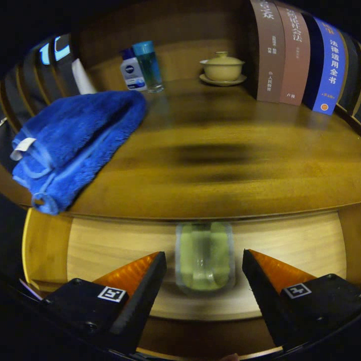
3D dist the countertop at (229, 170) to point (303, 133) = 11.3cm
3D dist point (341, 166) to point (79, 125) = 26.9cm
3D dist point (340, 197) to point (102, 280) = 19.7cm
